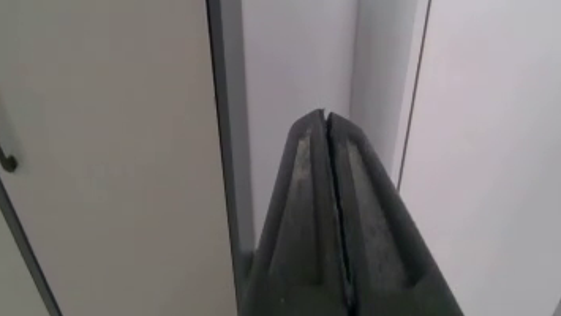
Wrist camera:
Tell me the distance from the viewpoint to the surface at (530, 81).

Estimated at 18.3 inches.

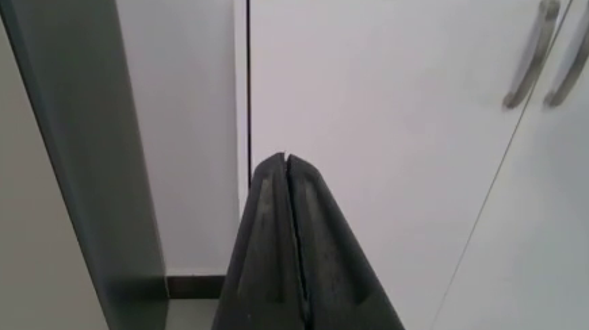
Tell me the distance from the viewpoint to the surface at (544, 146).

Estimated at 16.7 inches.

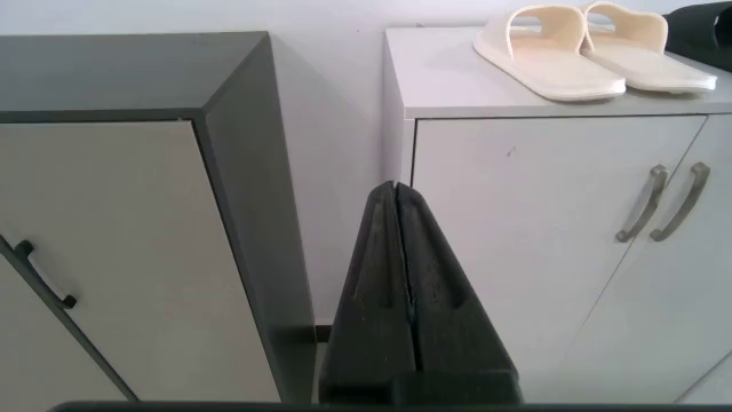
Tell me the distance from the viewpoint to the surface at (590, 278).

Estimated at 16.7 inches.

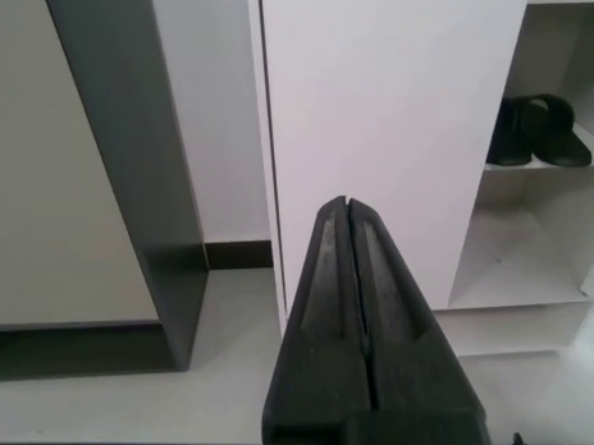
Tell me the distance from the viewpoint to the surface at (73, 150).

Estimated at 17.6 inches.

